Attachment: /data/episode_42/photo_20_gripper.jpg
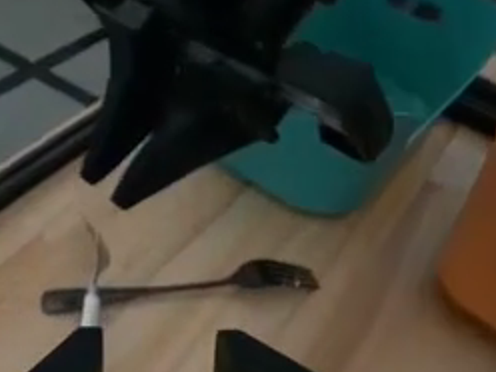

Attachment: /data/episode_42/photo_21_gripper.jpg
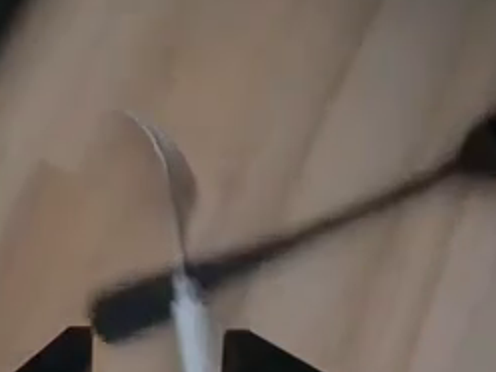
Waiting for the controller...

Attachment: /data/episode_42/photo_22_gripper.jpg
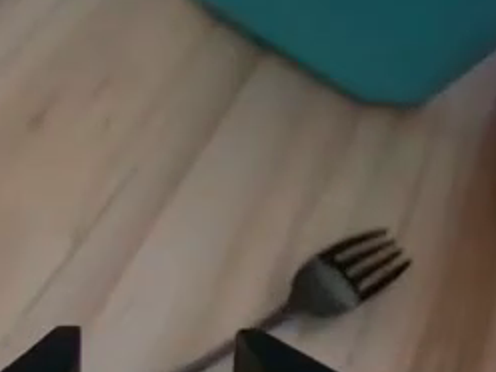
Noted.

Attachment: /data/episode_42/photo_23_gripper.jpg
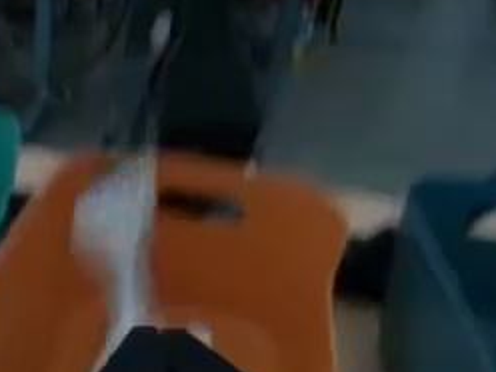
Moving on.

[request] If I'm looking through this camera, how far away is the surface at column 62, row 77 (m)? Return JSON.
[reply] {"value_m": 3.081}
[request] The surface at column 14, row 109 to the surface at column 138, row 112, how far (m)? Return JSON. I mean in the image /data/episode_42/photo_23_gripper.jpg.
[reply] {"value_m": 2.398}
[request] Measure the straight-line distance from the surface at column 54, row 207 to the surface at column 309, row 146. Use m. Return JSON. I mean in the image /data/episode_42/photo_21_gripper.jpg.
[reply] {"value_m": 0.094}
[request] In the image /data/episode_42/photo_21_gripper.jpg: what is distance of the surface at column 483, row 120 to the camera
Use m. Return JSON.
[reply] {"value_m": 0.250}
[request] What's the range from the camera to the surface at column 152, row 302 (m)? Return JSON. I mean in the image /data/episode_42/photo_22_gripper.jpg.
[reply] {"value_m": 0.243}
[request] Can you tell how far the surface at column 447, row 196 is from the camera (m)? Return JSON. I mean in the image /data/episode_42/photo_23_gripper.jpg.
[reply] {"value_m": 0.502}
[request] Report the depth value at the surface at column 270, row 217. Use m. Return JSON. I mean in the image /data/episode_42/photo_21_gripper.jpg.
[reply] {"value_m": 0.235}
